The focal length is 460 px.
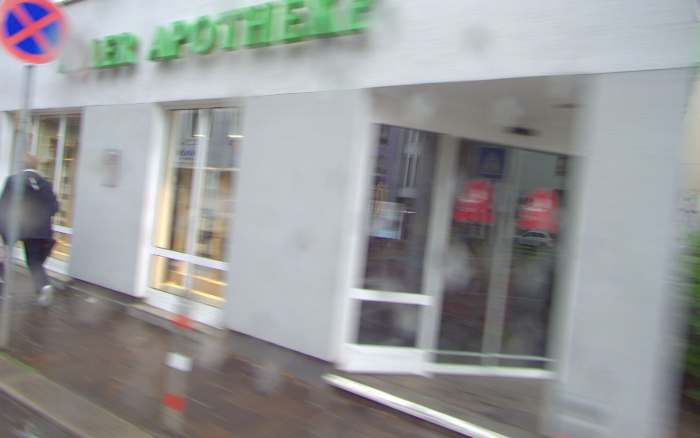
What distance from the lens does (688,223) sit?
271cm

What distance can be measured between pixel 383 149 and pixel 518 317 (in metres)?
3.81

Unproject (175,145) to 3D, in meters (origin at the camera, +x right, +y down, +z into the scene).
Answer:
(-2.10, -0.85, 5.47)

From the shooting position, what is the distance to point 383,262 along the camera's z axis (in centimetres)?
792

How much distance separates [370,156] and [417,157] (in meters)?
5.29

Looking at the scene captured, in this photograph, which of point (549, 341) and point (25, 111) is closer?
point (549, 341)

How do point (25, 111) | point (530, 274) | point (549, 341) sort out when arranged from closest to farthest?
point (549, 341)
point (25, 111)
point (530, 274)

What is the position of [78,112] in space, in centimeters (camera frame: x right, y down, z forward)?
(-381, -144, 631)

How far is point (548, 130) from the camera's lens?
14.6 feet

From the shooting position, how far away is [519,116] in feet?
13.9

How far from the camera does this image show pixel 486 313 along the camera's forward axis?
6.44 m

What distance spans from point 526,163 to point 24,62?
723cm

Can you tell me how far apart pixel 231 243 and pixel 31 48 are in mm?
2327

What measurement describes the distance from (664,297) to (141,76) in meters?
5.41

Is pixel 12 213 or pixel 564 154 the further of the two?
pixel 12 213

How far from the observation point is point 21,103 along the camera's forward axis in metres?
6.91

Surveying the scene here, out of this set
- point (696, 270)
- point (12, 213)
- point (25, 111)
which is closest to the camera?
point (696, 270)

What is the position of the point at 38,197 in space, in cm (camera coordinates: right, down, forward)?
(-363, -24, 520)

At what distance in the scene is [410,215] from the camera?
30.5 ft

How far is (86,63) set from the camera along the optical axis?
5.77m

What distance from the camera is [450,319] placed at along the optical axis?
22.0 feet

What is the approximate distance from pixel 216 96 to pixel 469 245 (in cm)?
412

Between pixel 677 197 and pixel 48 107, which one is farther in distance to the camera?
pixel 48 107
